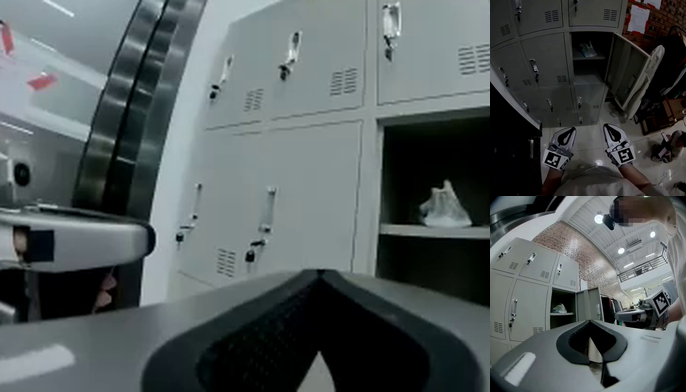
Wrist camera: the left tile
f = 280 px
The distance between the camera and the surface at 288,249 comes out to 61.7 centimeters.
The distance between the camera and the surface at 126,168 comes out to 86.5 centimeters.
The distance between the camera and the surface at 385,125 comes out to 50.1 centimeters.
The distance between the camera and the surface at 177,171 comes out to 92.5 centimeters.
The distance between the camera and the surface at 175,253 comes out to 92.7 centimeters.
